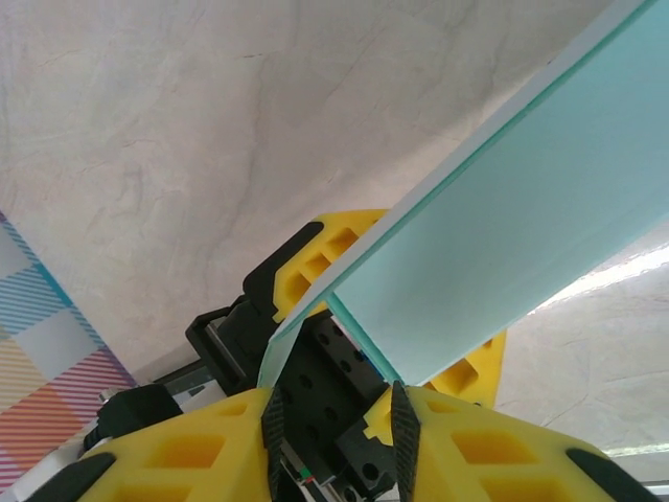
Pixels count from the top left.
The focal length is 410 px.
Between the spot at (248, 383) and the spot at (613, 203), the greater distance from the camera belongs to the spot at (248, 383).
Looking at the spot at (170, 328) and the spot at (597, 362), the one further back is the spot at (170, 328).
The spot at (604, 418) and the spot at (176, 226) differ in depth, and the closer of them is the spot at (604, 418).
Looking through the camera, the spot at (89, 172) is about 47.8 cm away.
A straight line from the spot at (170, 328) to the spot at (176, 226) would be 16.1 cm long.
